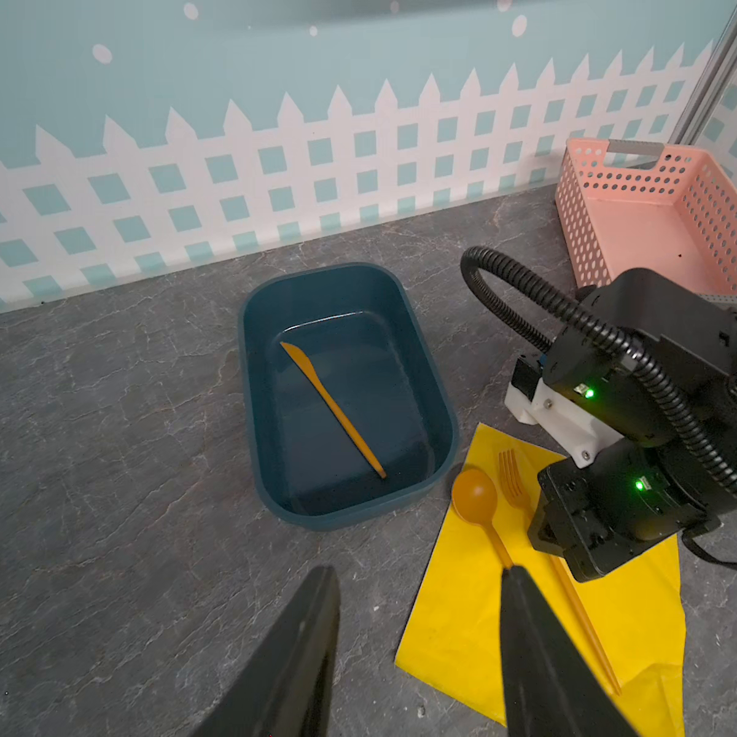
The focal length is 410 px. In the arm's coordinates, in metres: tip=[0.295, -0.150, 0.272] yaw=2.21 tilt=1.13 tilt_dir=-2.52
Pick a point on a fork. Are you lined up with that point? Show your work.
Fork: at (510, 471)
Where the gripper would land if lowered straight down: (399, 669)
Offset right in the picture ≈ 0.101 m
Offset up in the picture ≈ 0.141 m
Picture right, in the arm's axes = (cos(yaw), sin(yaw)) = (cos(2.21), sin(2.21)) = (-0.597, 0.803)
Picture up, in the arm's axes = (-sin(yaw), cos(yaw)) = (-0.803, -0.597)
Move = offset right × picture right + offset up × picture up = 0.101 × (-0.597, 0.803) + 0.141 × (-0.803, -0.597) = (-0.174, -0.003) m
New position = tip + move = (0.295, -0.150) + (-0.174, -0.003) = (0.121, -0.153) m
Distance to move = √((-0.174)² + (-0.003)²) = 0.174 m
Lined up (within 0.02 m)? 0.174 ≥ 0.02, so no
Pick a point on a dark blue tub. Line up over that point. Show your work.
Dark blue tub: at (338, 311)
Where the gripper would land if lowered straight down: (399, 669)
Offset right in the picture ≈ -0.077 m
Offset up in the picture ≈ 0.314 m
Picture right, in the arm's axes = (cos(yaw), sin(yaw)) = (cos(2.21), sin(2.21)) = (-0.597, 0.803)
Picture up, in the arm's axes = (-sin(yaw), cos(yaw)) = (-0.803, -0.597)
Move = offset right × picture right + offset up × picture up = -0.077 × (-0.597, 0.803) + 0.314 × (-0.803, -0.597) = (-0.206, -0.249) m
New position = tip + move = (0.295, -0.150) + (-0.206, -0.249) = (0.089, -0.399) m
Distance to move = √((-0.206)² + (-0.249)²) = 0.323 m
Lined up before moving (within 0.02 m)? 0.323 ≥ 0.02, so no
